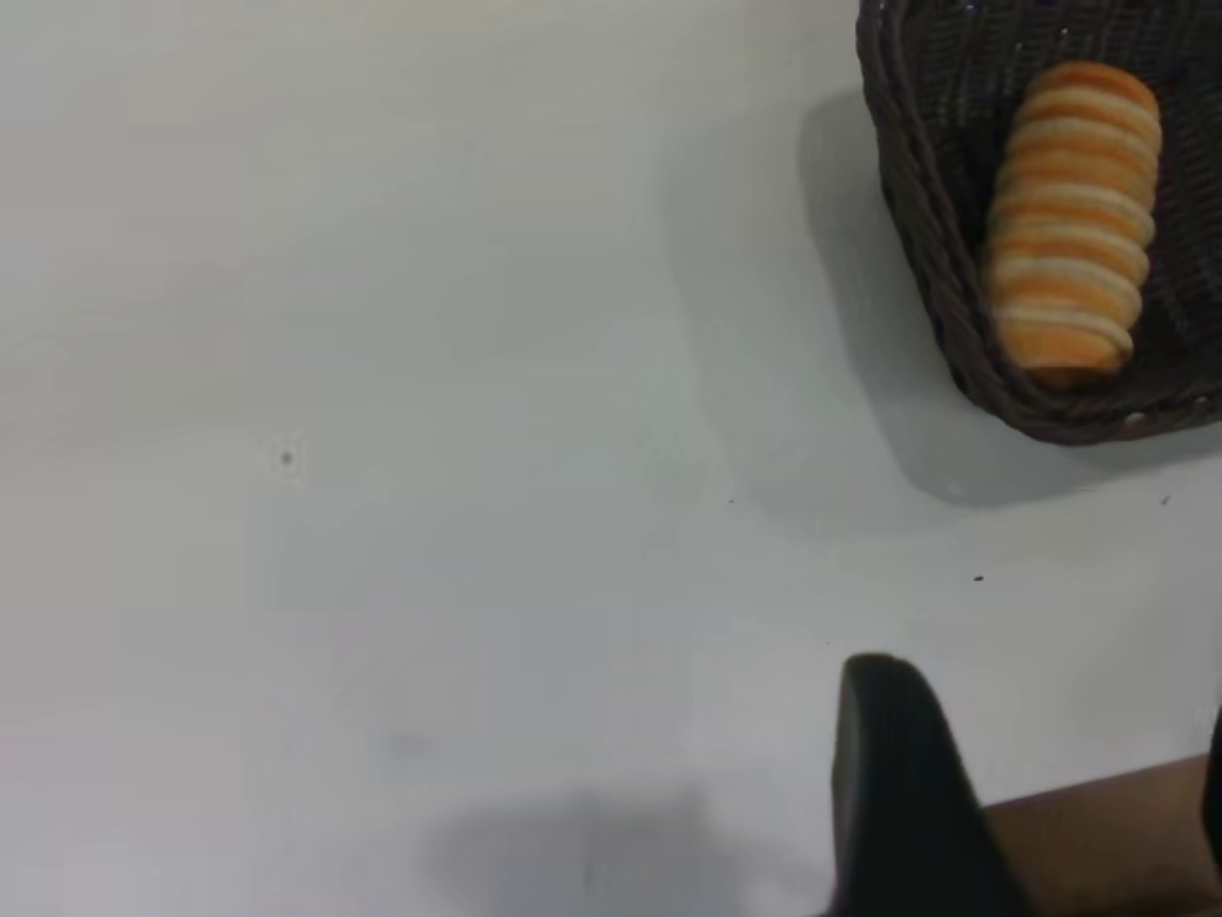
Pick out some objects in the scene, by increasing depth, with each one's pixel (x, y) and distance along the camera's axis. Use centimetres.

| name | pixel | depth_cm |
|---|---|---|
| bread roll | [1066, 262] | 45.9 |
| dark brown wicker basket | [944, 81] | 50.6 |

